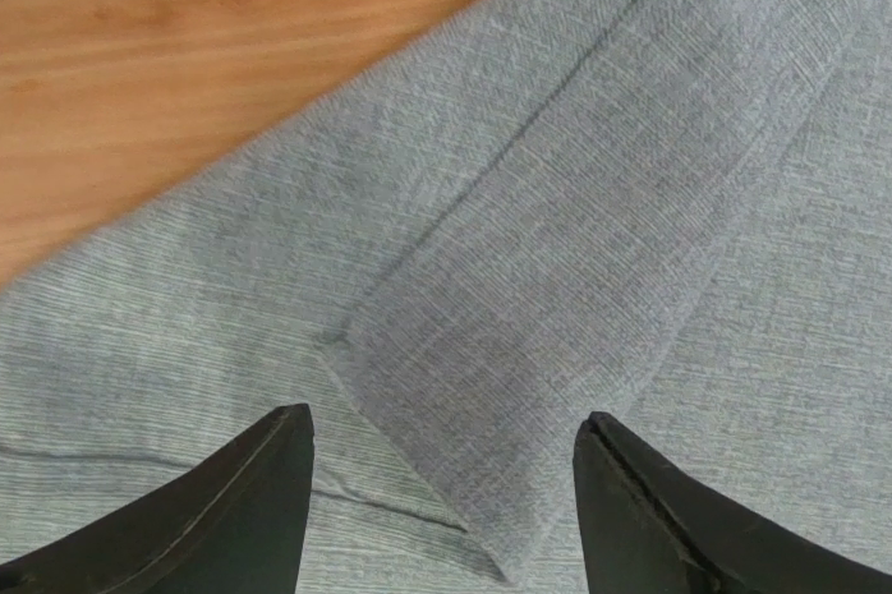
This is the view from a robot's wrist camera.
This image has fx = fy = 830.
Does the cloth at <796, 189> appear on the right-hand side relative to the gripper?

Yes.

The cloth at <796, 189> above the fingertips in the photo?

Yes.

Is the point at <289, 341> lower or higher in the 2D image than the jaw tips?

Higher.

